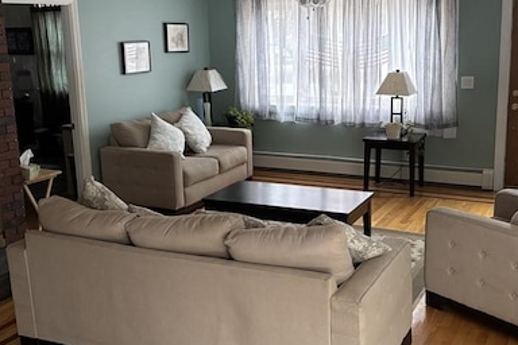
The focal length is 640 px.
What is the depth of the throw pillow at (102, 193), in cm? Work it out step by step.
Edges: (84, 181), (128, 211)
Physical size ~ 29.6 cm
Size in the image = sqrt((128 - 84)**2 + (211 - 181)**2) = 53 px
Depth = focal length * physical size / size in the image = 640 * 29.6 / 53 = 357.4 cm
